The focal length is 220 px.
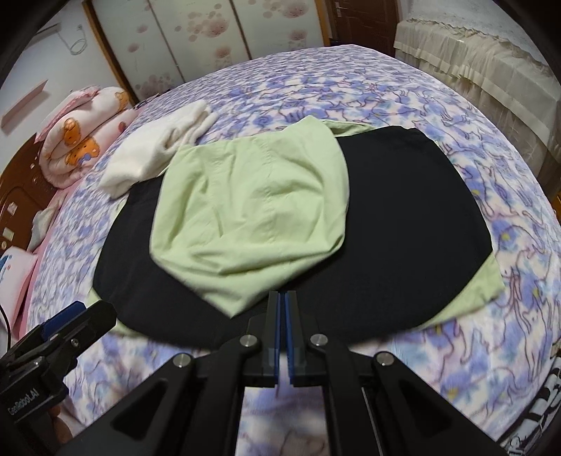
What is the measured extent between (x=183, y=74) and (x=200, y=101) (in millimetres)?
1831

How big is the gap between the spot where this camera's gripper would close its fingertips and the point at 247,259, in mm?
71

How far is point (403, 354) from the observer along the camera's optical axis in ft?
0.490

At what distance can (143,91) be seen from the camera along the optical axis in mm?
1535

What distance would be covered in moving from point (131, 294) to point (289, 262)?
21.8cm

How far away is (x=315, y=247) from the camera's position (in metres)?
0.194

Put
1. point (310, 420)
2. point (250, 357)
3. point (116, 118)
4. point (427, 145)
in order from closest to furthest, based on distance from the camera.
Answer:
point (250, 357)
point (310, 420)
point (427, 145)
point (116, 118)

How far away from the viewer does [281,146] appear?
0.281m

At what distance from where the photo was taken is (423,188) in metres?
0.214

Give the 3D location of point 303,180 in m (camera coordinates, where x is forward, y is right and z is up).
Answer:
(0.240, 0.026, 0.070)

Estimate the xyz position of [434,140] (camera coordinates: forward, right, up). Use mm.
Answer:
(268, 264, 173)

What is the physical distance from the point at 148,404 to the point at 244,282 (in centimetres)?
14.5

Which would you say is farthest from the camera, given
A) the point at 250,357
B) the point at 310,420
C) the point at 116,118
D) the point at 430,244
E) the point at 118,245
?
the point at 116,118

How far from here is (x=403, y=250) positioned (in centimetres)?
18.6

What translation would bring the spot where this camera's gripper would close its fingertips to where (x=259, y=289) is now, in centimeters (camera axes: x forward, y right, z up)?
(5.6, -2.0, -0.5)

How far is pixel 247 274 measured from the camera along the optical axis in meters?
0.190

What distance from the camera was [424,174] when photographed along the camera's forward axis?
22.3 centimetres

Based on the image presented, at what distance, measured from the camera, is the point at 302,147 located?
25.8 cm

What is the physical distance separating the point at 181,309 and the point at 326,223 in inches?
7.05

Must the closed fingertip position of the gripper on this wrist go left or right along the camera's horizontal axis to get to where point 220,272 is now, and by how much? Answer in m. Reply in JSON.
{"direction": "left", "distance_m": 0.057}

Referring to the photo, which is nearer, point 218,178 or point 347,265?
point 347,265

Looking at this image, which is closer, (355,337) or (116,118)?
(355,337)

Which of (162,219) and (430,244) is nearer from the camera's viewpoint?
(430,244)

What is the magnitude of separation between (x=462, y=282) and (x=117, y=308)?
416 millimetres

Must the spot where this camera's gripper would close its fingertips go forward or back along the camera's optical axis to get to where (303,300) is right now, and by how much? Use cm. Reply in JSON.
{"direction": "forward", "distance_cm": 6.3}

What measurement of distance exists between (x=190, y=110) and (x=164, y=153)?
16.7cm

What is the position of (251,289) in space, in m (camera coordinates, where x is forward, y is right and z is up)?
(0.185, -0.026, -0.042)
